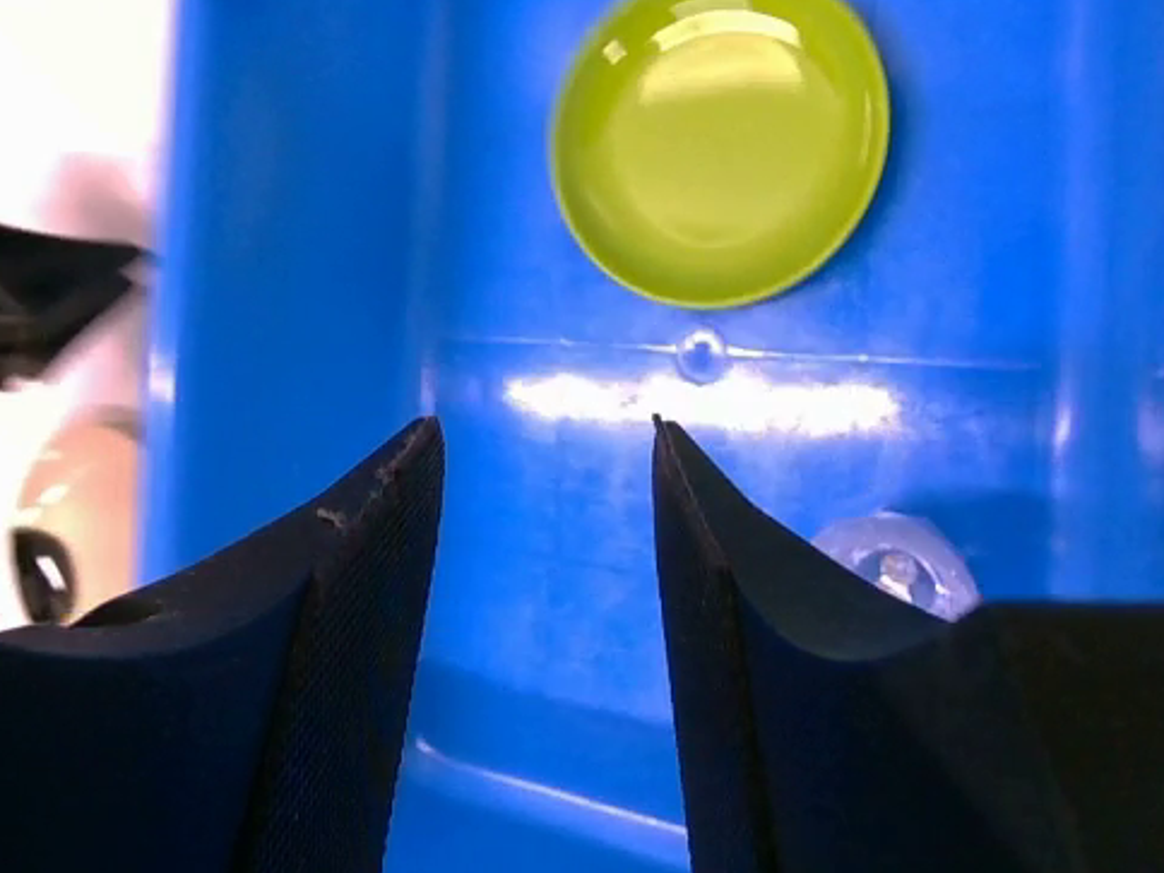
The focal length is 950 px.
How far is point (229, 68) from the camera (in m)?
0.385
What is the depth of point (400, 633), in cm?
11.7
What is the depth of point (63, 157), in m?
0.614
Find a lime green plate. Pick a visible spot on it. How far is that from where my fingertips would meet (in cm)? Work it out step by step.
Where the fingertips would meet: at (544, 439), depth: about 14.9 cm
Lime green plate: at (717, 133), depth: about 41.5 cm
Ahead = object depth - fingertip depth = 41.5 - 14.9 = 26.6 cm
Right of the fingertips: about 6.6 cm
Down from the fingertips: about -10.0 cm
Straight-line distance = sqrt(ahead^2 + right^2 + down^2) = sqrt(26.6^2 + 6.6^2 + (-10.0)^2) = 29.2 cm
